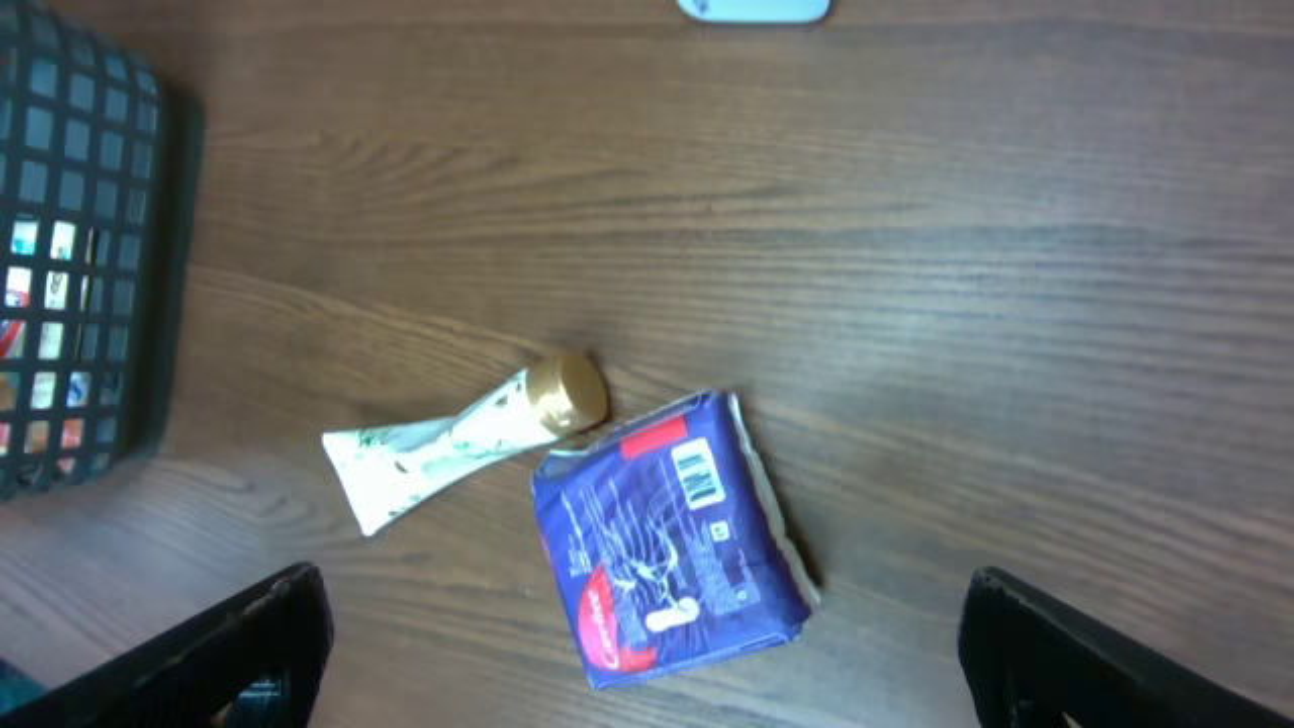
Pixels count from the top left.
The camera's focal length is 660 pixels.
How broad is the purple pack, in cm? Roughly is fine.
Somewhere near 13 centimeters.

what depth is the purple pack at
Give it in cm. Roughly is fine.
It's roughly 33 centimeters from the lens.

